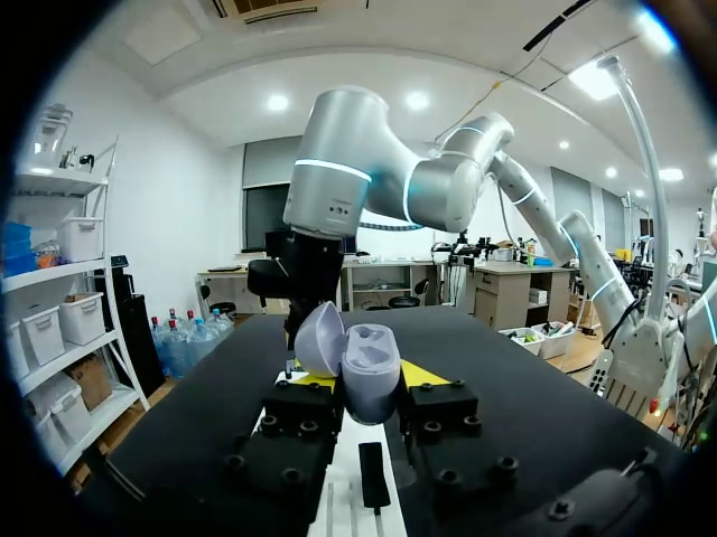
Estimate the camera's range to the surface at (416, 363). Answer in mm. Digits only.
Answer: 406
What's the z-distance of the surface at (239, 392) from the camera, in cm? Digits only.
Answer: 29.6
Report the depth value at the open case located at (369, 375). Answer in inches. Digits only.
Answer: 3.6
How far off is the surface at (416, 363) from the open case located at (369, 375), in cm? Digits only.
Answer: 34.9
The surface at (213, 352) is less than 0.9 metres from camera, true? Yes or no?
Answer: Yes
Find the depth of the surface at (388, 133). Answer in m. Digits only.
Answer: 0.255
